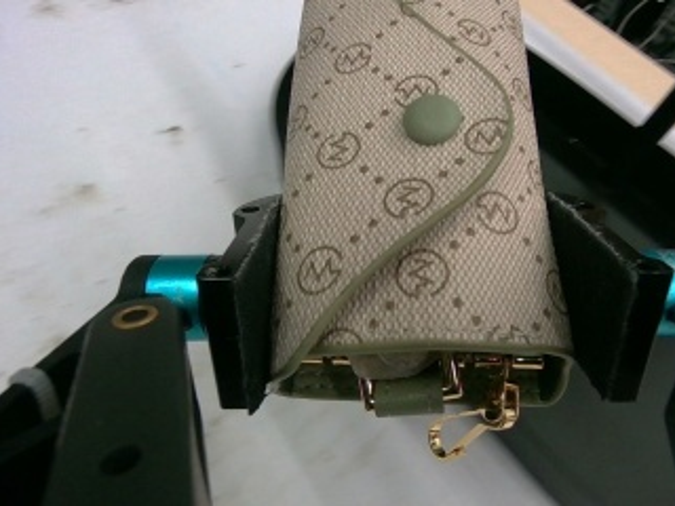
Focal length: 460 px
Input: How far from the camera would you say point (500, 235) is? A rough figure will do.
Output: The camera is 8 cm from point (500, 235).
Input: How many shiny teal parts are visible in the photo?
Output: Two
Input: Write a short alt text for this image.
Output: A beige monogram-patterned key case held between two black gripper jaws.
Input: Work out how far point (254, 133) is from point (72, 235). A rough figure will do.
Output: Around 9 cm, point to point.
Input: In terms of distance to the camera, which is greater: point (43, 201) or the beige patterned pouch @ (410, 180)?
Output: Point (43, 201) is the more distant one.
Input: How far is it from the beige patterned pouch @ (410, 180) over to point (131, 222)? A rough figure will do.
Output: My estimate is 16 cm.
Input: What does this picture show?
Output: A black gripper holds a beige patterned case with green trim, a green round button and gold-coloured metal hooks at its open end.
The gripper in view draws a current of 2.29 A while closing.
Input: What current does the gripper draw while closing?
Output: 2.29 A
